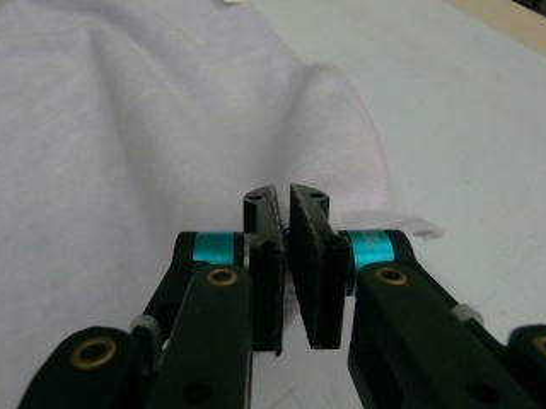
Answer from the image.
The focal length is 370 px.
Could you work out the distance between the cloth at (55, 128) and the surface at (195, 45)? Report lengths in cm.
11.1cm
Could you estimate how far the surface at (251, 40) is from the camera? Report lengths in cm.
26.2cm
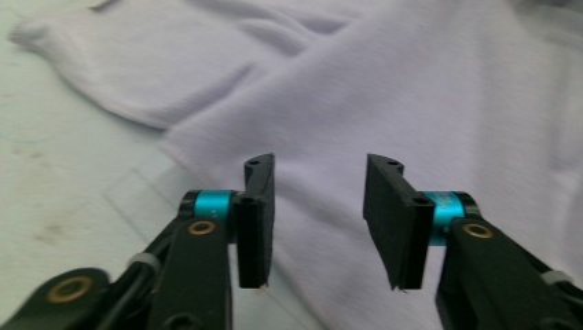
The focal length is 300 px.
Could you work out the distance between the cloth at (413, 103) and the surface at (13, 190)? Report lengths in cm.
24.1cm
Could you estimate how far the surface at (359, 198) is from the camera? Report lengths in cm.
16.0cm
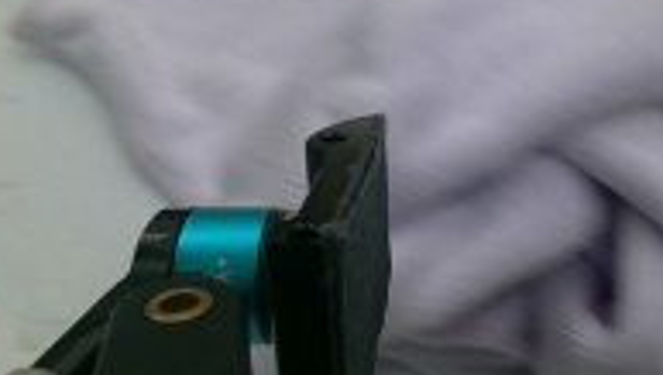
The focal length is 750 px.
Could you work out the distance between the surface at (128, 118) and the surface at (115, 204)? Report lengths in cm.
3.2cm
Could you estimate how far the surface at (139, 101) is from the camera? Report lengths in cm.
25.3cm
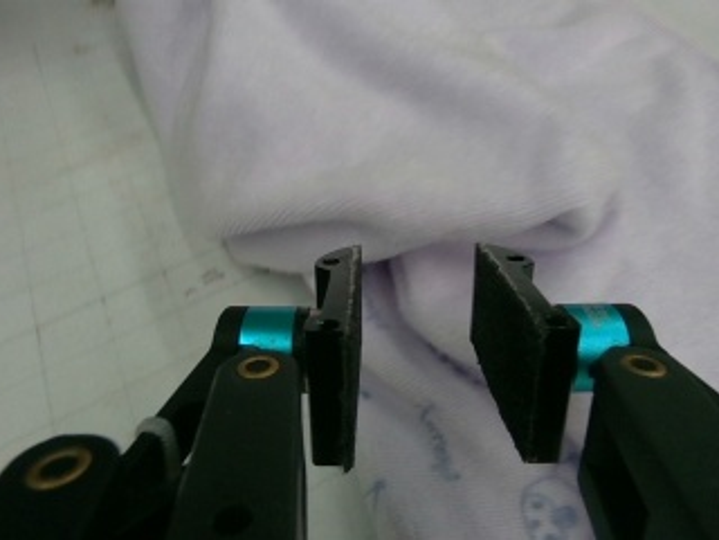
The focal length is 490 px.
Could you work out the distance between the surface at (252, 381) and the surface at (686, 23)? Report lengths in cm.
30.4cm
Could you estimate how far the surface at (533, 419) is from the camera? Report lengths in cm.
7.4cm
